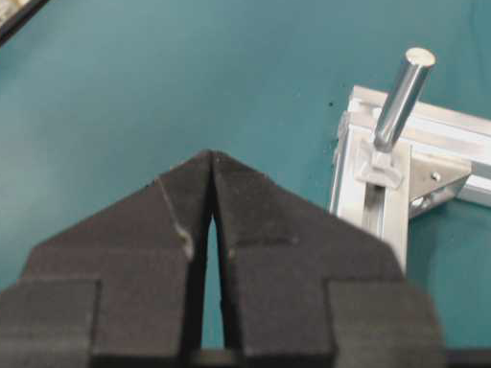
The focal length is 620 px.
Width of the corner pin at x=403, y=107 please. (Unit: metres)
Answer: 0.011 metres
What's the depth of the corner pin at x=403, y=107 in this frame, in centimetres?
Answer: 25.7 centimetres
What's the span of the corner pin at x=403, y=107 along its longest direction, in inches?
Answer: 1.9 inches
